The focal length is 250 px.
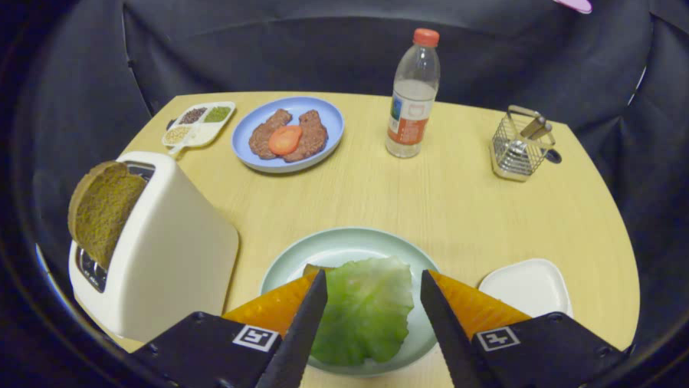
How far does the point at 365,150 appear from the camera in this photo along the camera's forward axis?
42.5 cm

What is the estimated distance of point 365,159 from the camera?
1.354 ft

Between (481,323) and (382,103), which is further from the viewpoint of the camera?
(382,103)

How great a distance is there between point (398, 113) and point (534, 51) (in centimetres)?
53.6

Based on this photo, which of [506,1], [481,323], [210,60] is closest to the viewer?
[481,323]

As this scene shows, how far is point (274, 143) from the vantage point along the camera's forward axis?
0.402m

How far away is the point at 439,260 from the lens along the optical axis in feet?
0.946

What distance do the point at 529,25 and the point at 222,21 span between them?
83.7 centimetres

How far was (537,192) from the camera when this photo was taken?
0.341 m

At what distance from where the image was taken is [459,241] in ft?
0.994

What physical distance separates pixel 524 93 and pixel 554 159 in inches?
12.72

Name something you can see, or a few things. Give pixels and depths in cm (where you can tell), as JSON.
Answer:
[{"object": "green plate", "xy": [311, 248], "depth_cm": 29.3}, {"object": "desk", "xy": [448, 201], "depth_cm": 34.9}, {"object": "leafy greens", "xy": [365, 310]}]

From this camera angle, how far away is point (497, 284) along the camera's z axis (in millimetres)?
250

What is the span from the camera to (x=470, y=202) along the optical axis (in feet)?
1.128

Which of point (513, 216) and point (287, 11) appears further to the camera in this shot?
point (287, 11)

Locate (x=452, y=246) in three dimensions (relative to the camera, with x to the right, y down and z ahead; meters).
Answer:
(0.140, 0.084, 0.300)

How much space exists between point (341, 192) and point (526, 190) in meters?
0.322

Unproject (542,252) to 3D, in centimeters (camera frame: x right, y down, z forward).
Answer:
(28.7, 11.3, 26.9)
